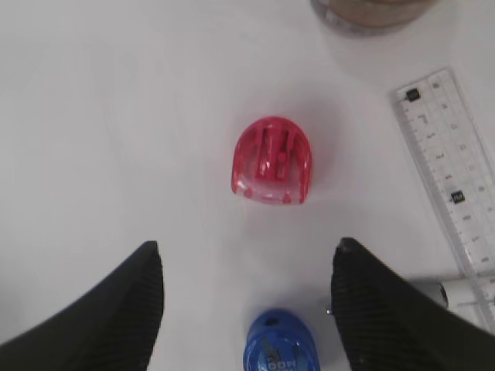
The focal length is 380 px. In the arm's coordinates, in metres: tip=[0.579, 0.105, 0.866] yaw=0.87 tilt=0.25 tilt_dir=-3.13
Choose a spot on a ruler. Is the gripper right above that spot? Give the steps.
Ruler: at (452, 161)
Spot straight below the gripper: (263, 196)
Gap right in the picture ≈ 0.085 m
Gap up in the picture ≈ 0.015 m
Picture right, in the arm's axes = (cos(yaw), sin(yaw)) = (cos(0.87), sin(0.87)) = (0.645, 0.764)
Picture up, in the arm's axes = (-sin(yaw), cos(yaw)) = (-0.764, 0.645)
Move = gap right × picture right + gap up × picture up = 0.085 × (0.645, 0.764) + 0.015 × (-0.764, 0.645) = (0.043, 0.075) m
Target = tip + move = (0.579, 0.105) + (0.043, 0.075) = (0.622, 0.180) m
Distance to move = √(0.043² + 0.075²) = 0.086 m
Lined up (within 0.02 m)? 0.086 ≥ 0.02, so no
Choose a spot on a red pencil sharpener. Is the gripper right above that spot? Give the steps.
Red pencil sharpener: at (272, 156)
Spot straight below the gripper: (263, 196)
Gap right in the picture ≈ 0.004 m
Gap up in the picture ≈ 0.019 m
Picture right, in the arm's axes = (cos(yaw), sin(yaw)) = (cos(0.87), sin(0.87)) = (0.645, 0.764)
Picture up, in the arm's axes = (-sin(yaw), cos(yaw)) = (-0.764, 0.645)
Move = gap right × picture right + gap up × picture up = 0.004 × (0.645, 0.764) + 0.019 × (-0.764, 0.645) = (-0.012, 0.015) m
Target = tip + move = (0.579, 0.105) + (-0.012, 0.015) = (0.567, 0.120) m
Distance to move = √((-0.012)² + 0.015²) = 0.019 m
Lined up (within 0.02 m)? 0.019 < 0.02, so yes
